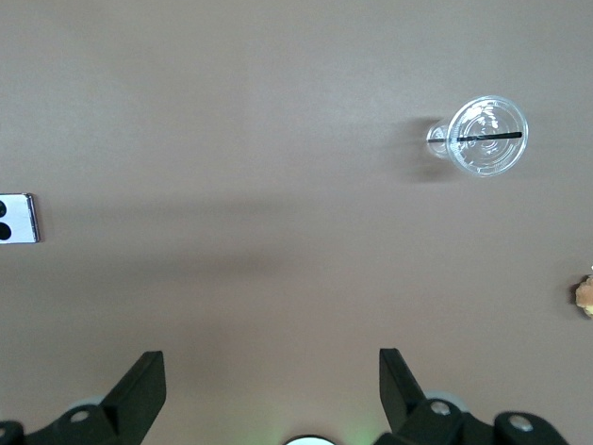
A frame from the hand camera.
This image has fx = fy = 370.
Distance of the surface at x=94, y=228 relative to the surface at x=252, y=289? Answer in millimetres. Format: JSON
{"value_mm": 293}
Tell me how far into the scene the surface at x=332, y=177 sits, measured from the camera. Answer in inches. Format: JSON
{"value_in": 23.5}
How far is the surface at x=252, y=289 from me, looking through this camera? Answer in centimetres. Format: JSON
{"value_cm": 64.3}
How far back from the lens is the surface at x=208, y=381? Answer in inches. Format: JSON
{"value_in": 26.9}
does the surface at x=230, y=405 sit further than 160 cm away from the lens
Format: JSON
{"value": false}
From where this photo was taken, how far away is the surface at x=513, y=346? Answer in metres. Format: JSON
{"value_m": 0.647}
